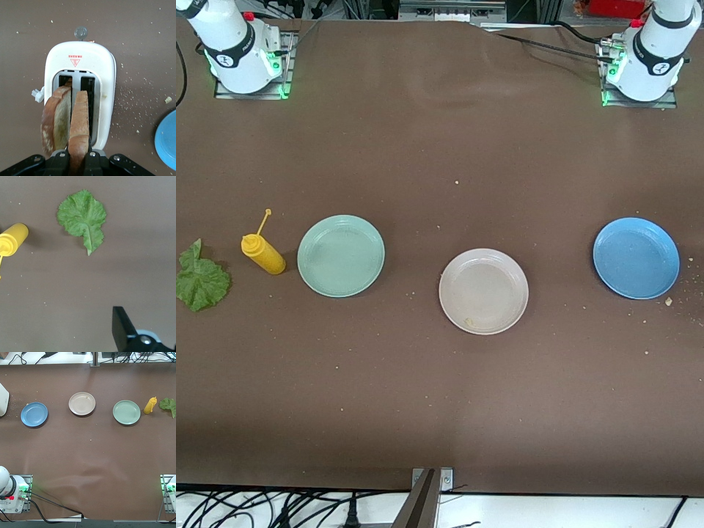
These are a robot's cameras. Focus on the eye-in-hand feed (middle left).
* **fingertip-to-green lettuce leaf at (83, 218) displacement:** Right 5.1 cm; up 6.9 cm; forward 36.5 cm.
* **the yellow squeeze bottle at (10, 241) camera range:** 38.7 cm.
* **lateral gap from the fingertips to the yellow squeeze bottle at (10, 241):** Left 10.1 cm.
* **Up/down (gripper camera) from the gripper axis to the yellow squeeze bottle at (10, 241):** Up.
